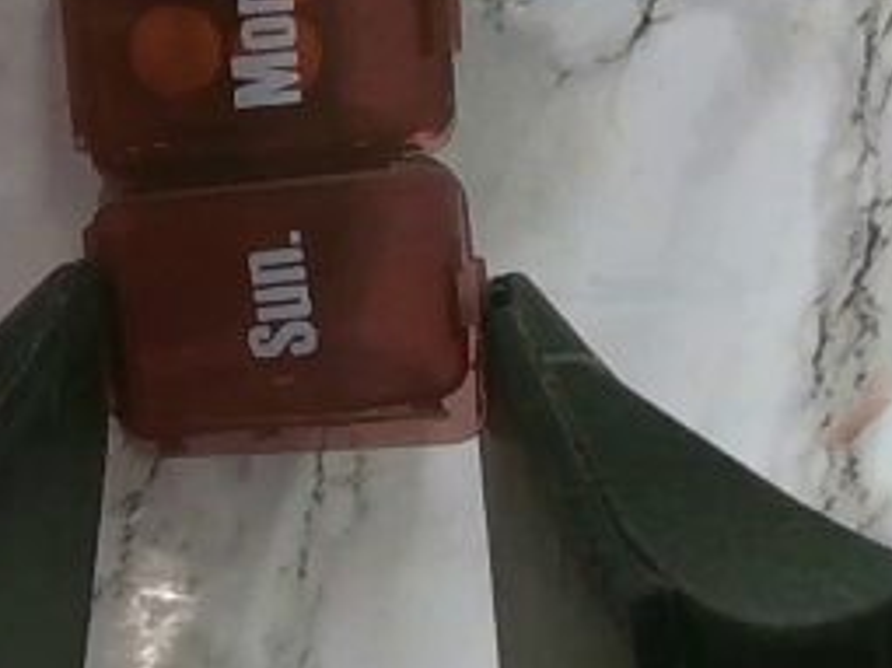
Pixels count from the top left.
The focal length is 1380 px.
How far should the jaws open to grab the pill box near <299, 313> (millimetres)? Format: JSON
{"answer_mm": 38}
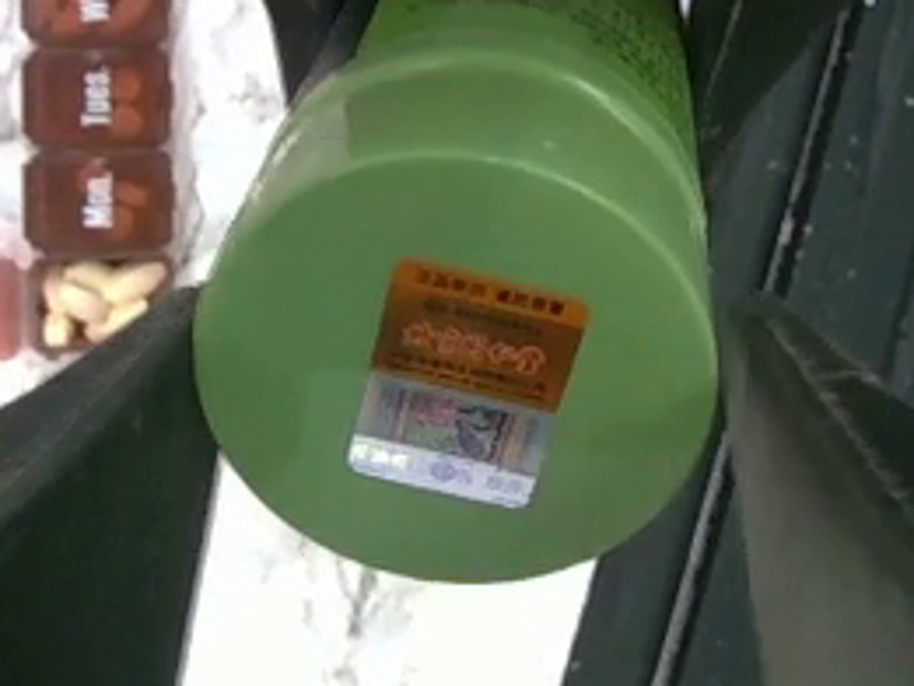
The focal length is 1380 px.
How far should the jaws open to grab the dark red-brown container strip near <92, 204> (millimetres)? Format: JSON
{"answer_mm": 39}
